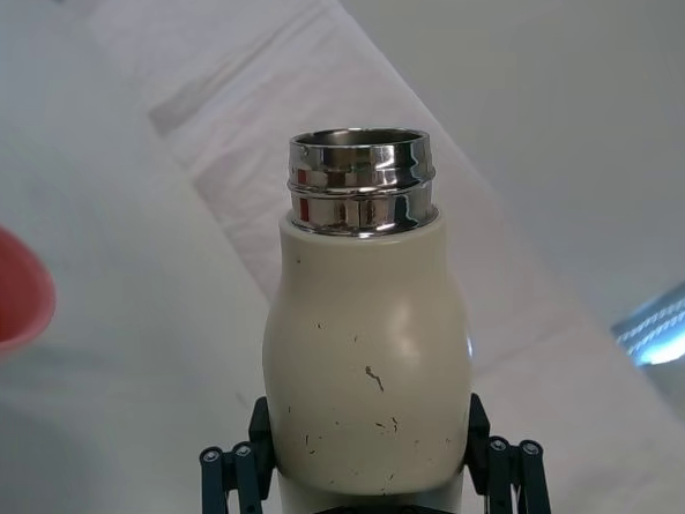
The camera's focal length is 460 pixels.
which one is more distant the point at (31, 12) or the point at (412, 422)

Seen from the camera, of the point at (31, 12) and the point at (412, 422) the further one is the point at (31, 12).

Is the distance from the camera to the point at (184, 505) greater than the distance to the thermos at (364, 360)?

Yes.

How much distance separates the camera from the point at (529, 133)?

The point at (529, 133) sits 74.9 centimetres from the camera.

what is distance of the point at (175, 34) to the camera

Along the camera's viewing axis, the point at (175, 34) is 70.9 centimetres out.

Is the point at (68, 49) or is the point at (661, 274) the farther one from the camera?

Between the point at (68, 49) and the point at (661, 274), the more distant from the lens is the point at (661, 274).

